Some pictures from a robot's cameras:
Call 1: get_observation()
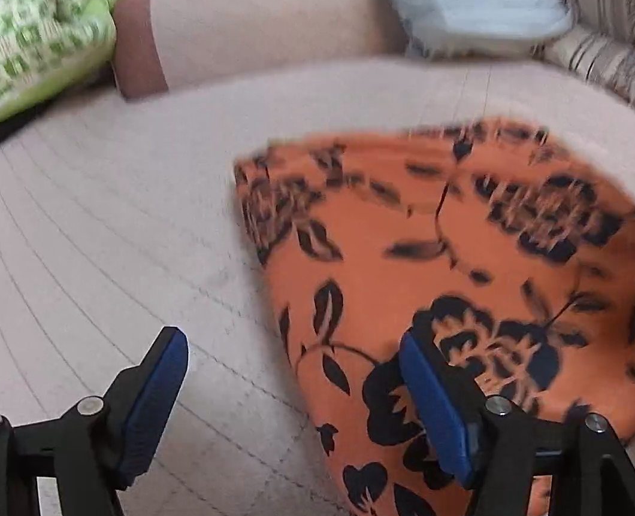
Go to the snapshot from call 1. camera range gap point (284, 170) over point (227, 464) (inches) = 3.6
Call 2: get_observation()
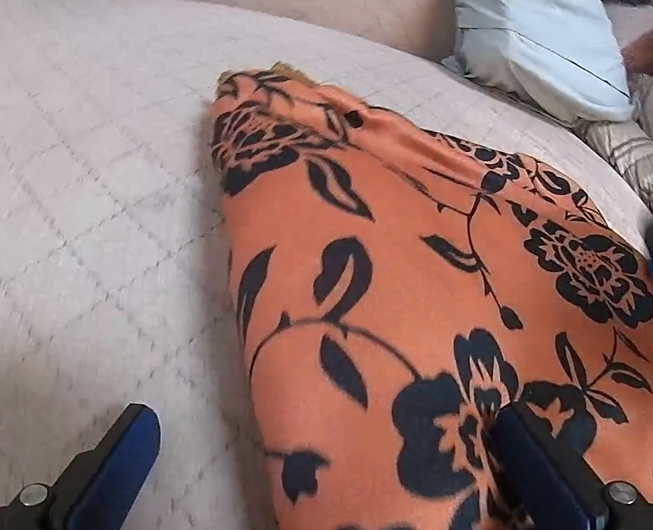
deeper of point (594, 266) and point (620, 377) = point (594, 266)
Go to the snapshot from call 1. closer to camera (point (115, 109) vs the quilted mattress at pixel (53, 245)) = quilted mattress at pixel (53, 245)
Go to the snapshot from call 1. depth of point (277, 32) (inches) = 20.5
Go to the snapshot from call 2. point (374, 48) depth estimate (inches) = 18.8
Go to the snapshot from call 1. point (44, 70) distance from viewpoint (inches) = 15.0
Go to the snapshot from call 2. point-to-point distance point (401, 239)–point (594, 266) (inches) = 4.8
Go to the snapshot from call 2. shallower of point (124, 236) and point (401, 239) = point (401, 239)
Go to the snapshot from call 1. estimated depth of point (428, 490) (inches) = 3.9
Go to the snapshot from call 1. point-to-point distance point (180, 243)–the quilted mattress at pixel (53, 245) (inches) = 5.4
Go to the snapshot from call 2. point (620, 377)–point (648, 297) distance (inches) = 2.6
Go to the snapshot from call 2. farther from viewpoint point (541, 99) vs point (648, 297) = point (541, 99)
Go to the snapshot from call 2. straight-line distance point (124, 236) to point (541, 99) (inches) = 22.5
